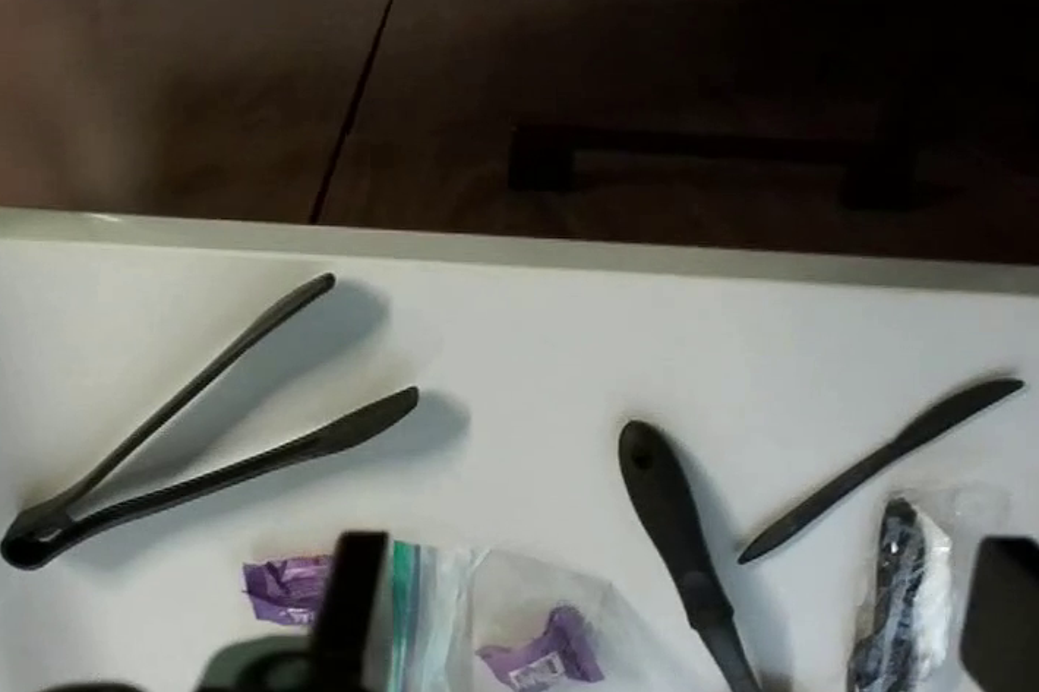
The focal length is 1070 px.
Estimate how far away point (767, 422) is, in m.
0.526
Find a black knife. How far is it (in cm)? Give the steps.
Position in the image: (987, 392)
Edge pixels: (748, 546), (1005, 377)
Size in the image = √((1005 - 748)² + (546 - 377)²) = 308 px
True size ≈ 14.6 cm
Depth = focal length × true size / size in the image = 1070 × 14.6 / 308 = 50.7 cm
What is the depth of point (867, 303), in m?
0.491
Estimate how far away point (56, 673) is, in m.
0.619
